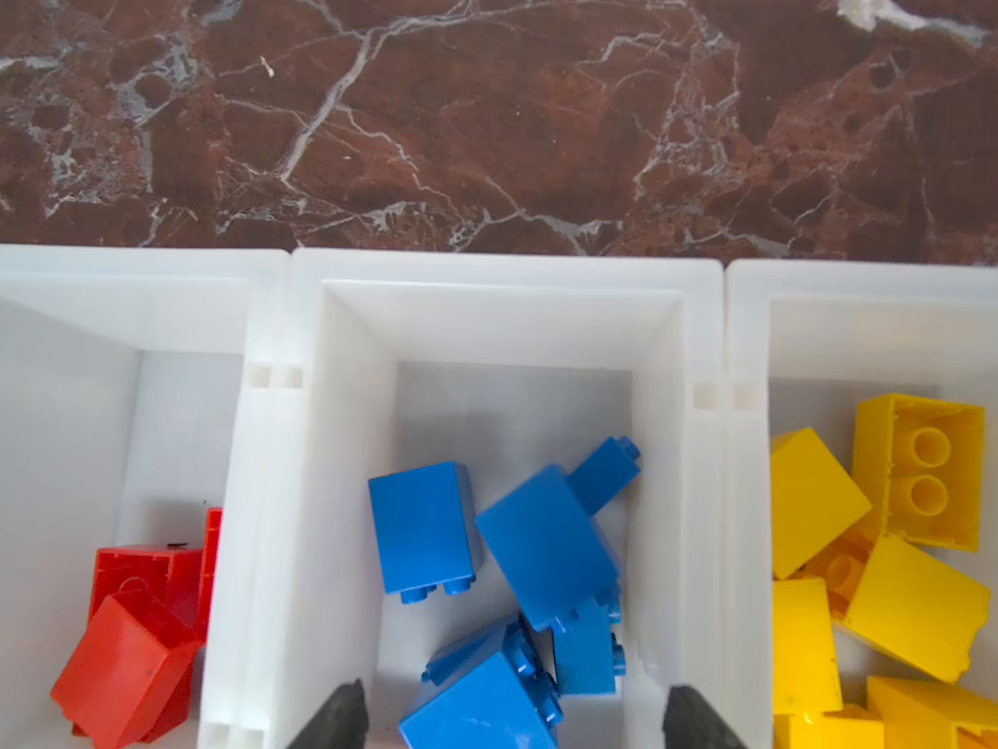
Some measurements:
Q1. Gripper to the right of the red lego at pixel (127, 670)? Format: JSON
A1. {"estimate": true}

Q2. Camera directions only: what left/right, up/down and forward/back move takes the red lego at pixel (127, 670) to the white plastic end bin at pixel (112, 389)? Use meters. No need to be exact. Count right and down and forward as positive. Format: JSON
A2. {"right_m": -0.04, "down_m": -0.09, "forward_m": 0.04}

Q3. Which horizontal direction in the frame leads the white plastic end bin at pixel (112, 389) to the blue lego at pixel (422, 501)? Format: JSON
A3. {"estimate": "right"}

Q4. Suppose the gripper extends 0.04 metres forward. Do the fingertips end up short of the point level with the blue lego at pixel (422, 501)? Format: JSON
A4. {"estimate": true}

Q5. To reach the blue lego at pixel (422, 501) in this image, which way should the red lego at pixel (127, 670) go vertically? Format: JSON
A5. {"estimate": "up"}

